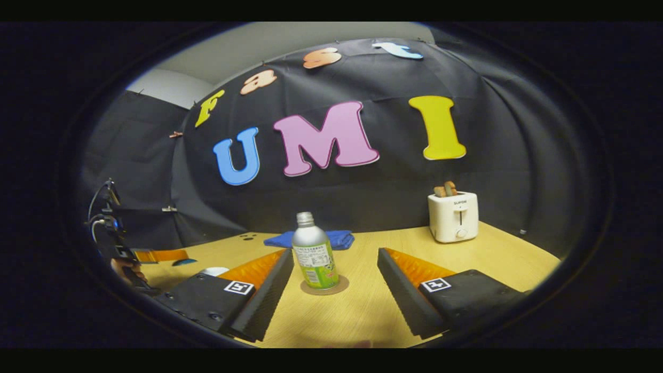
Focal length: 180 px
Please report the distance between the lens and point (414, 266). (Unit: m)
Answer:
0.103m.
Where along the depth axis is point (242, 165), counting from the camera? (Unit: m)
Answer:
About 0.820m.
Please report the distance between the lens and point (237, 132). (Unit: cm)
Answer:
81.2cm, roughly.
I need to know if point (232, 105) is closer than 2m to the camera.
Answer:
Yes.
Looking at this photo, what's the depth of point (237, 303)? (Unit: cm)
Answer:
5.4cm, roughly.
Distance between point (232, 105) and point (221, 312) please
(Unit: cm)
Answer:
approx 110.2cm
